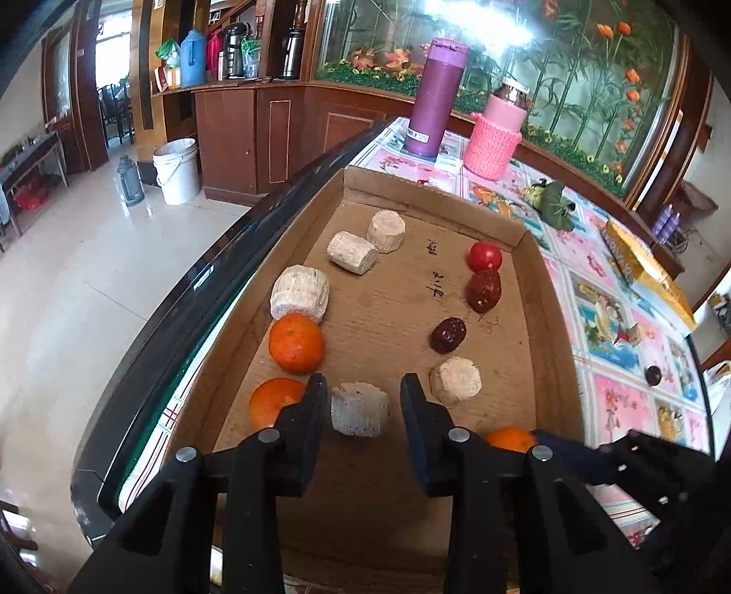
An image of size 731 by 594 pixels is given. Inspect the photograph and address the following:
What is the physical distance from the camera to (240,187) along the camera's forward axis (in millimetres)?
1377

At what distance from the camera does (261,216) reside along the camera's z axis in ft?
0.818

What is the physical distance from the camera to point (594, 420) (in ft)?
0.537

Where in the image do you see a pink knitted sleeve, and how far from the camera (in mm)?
(496, 133), 345 mm

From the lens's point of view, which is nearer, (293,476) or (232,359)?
(293,476)

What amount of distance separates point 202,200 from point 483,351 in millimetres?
1840

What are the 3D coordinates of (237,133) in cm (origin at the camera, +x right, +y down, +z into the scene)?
(-64.8, -88.9, 112.3)

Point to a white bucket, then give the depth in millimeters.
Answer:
(176, 172), 1255 millimeters

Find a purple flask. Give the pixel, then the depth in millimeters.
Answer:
(437, 98), 340 millimeters

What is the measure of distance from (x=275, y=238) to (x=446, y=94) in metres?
0.359

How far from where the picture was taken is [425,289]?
0.213 m

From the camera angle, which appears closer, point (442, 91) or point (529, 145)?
point (442, 91)

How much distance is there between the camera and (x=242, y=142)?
116.1cm

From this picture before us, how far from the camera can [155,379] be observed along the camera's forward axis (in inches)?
5.22

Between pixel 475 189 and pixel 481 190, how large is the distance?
0.014m

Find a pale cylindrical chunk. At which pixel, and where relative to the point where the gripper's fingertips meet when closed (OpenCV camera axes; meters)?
(360, 409), offset (-0.002, 0.013, -0.006)

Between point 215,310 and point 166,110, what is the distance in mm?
1957

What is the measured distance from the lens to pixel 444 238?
0.262m

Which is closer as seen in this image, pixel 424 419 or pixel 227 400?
pixel 424 419

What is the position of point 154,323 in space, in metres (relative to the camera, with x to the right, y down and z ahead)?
(-0.153, 0.012, 0.163)

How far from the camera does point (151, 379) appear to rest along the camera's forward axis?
0.433 feet
